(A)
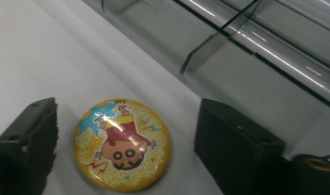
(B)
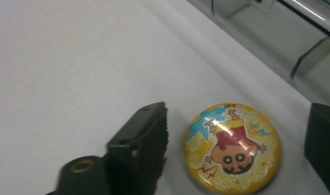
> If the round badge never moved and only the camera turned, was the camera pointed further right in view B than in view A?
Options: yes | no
no
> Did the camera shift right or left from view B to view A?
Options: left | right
right
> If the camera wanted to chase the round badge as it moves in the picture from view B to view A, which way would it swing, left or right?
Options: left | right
left
